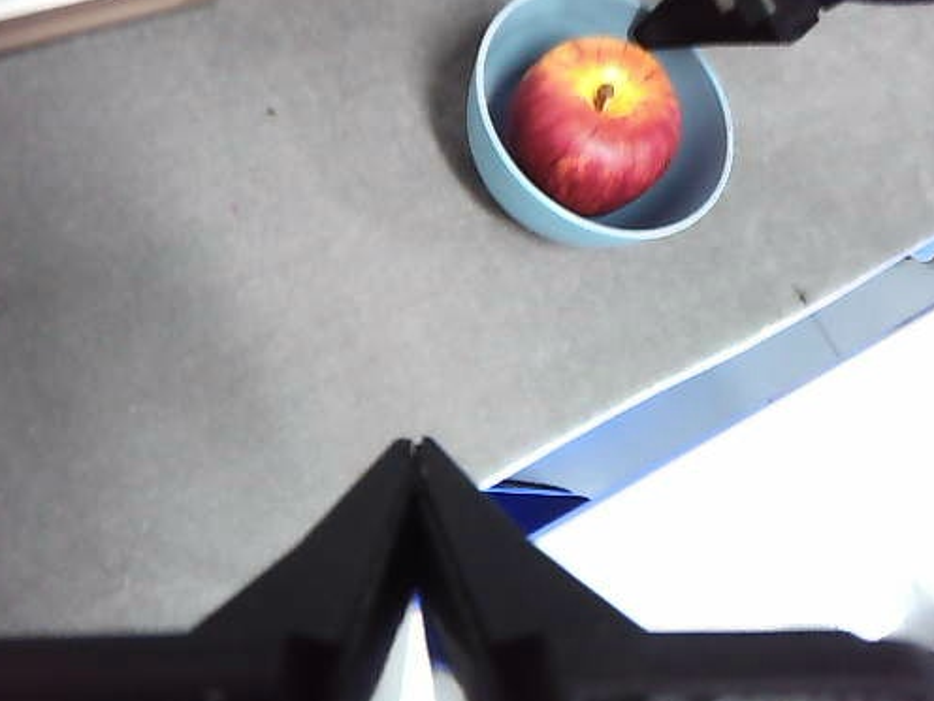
How far ahead of the fingertips, along the gripper's axis, is the bowl located at x=701, y=179?

25.8 cm

How far do I need to slide sideways to line up with the bowl located at x=701, y=179?

right: 12.3 cm

